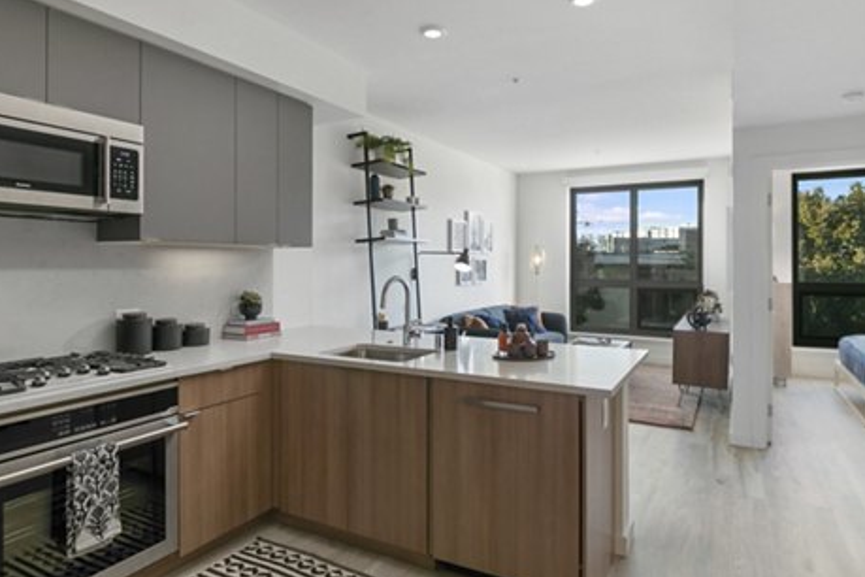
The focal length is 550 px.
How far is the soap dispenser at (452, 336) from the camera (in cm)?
274.2
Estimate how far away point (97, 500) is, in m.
1.923
